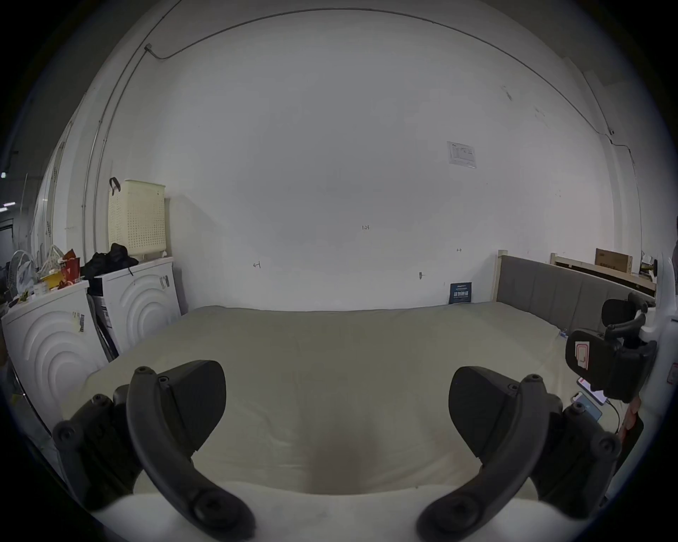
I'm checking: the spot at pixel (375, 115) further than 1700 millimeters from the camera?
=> No.
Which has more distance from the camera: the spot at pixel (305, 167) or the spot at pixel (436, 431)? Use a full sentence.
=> Of the spot at pixel (436, 431) and the spot at pixel (305, 167), the one with the larger depth is the spot at pixel (305, 167).
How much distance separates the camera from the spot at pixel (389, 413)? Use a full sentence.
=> The spot at pixel (389, 413) has a depth from the camera of 400 millimeters.
